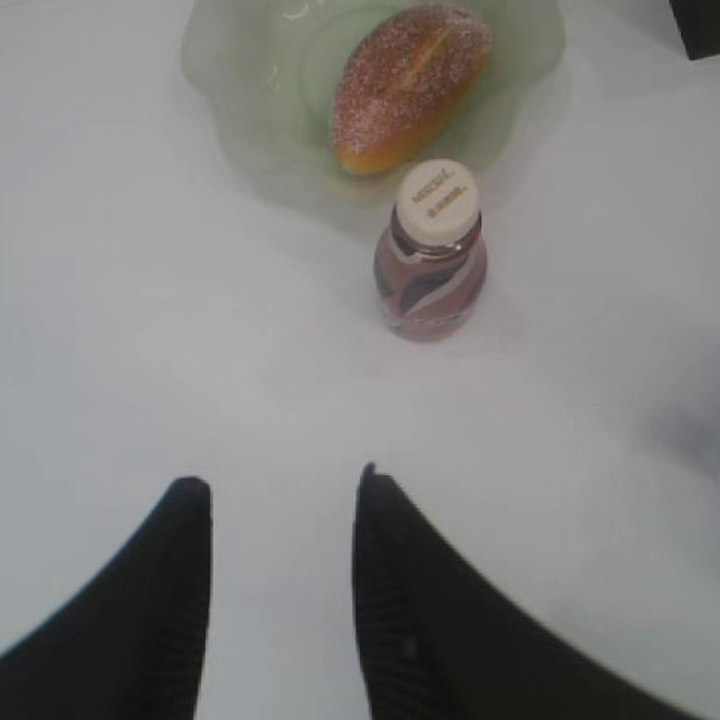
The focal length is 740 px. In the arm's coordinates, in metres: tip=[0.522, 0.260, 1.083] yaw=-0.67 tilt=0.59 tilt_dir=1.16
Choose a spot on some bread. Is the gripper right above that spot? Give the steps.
Bread: at (414, 68)
Going straight down, the gripper lands at: (363, 499)
Gap right in the image ≈ 0.033 m
Gap up in the image ≈ 0.233 m
Image right, in the arm's axes = (cos(yaw), sin(yaw)) = (cos(-0.67), sin(-0.67)) = (0.784, -0.621)
Image up, in the arm's axes = (-sin(yaw), cos(yaw)) = (0.621, 0.784)
Move = gap right × image right + gap up × image up = 0.033 × (0.784, -0.621) + 0.233 × (0.621, 0.784) = (0.171, 0.162) m
Target = tip + move = (0.522, 0.260) + (0.171, 0.162) = (0.693, 0.422) m
Length of the move = √(0.171² + 0.162²) = 0.236 m
Lined up (within 0.02 m)? 0.236 ≥ 0.02, so no
